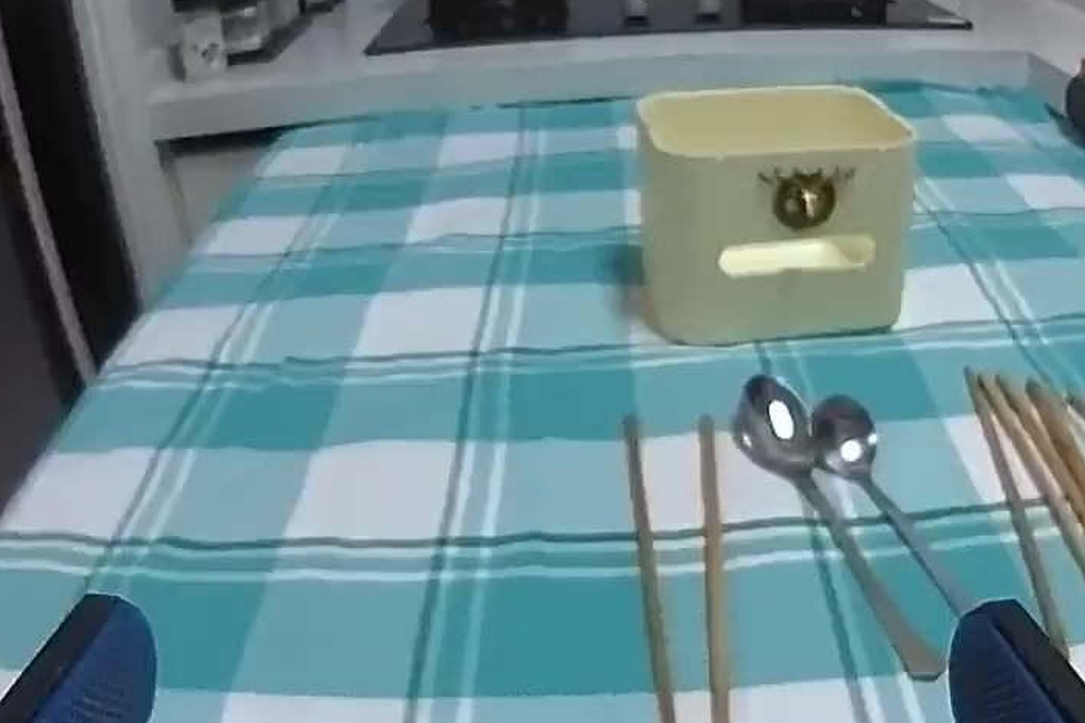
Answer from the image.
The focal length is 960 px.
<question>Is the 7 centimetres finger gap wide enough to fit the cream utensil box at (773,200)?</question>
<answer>No.</answer>
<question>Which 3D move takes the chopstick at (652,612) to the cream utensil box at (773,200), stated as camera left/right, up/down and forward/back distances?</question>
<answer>8.5 centimetres right, 19.3 centimetres up, 14.1 centimetres forward.</answer>
